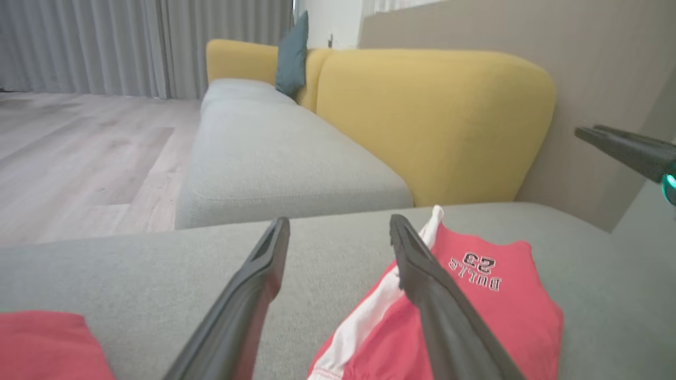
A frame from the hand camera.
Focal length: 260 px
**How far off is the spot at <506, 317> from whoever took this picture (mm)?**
About 237mm from the camera.

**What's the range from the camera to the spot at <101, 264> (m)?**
Somewhere near 0.270m.

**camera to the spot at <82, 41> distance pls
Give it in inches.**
Roughly 96.1in.

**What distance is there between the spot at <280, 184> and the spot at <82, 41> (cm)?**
Around 348.6cm, point to point.

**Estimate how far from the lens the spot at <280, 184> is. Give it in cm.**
It's about 55.7cm away.

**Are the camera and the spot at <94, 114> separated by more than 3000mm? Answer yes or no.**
No

